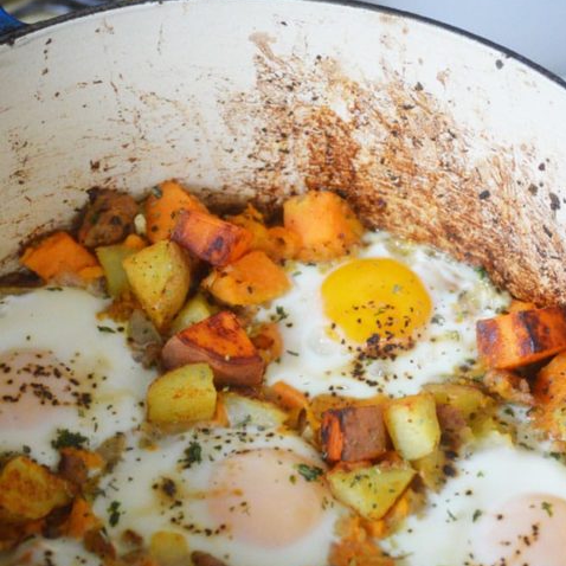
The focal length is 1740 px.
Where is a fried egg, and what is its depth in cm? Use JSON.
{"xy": [226, 499], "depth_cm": 63.9}
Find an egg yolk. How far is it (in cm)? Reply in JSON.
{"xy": [268, 496], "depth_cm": 63.7}
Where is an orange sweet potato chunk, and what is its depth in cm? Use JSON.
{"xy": [525, 336], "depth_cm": 67.3}
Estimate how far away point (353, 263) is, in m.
0.72
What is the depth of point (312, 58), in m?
0.70
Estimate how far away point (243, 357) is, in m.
0.67
